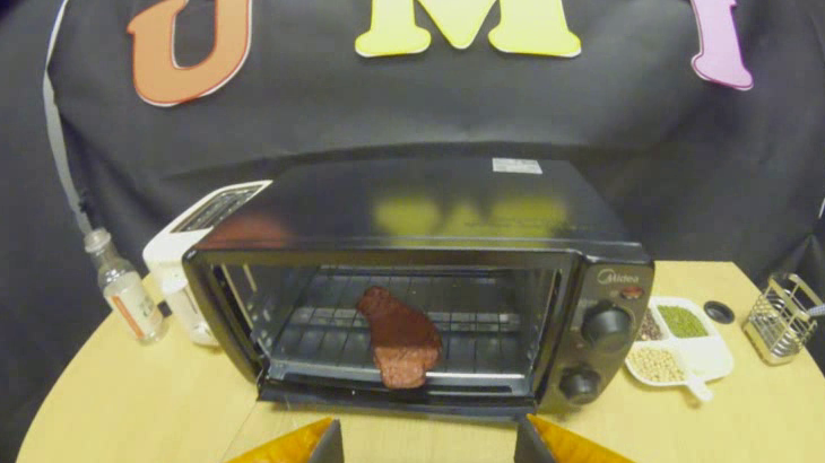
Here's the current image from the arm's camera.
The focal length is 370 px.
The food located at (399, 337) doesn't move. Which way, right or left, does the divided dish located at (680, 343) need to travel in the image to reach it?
left

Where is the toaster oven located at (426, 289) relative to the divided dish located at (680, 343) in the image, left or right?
left

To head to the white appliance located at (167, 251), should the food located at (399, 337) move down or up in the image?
up

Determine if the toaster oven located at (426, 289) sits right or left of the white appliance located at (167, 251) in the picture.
right

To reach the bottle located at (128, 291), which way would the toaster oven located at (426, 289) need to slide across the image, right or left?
left

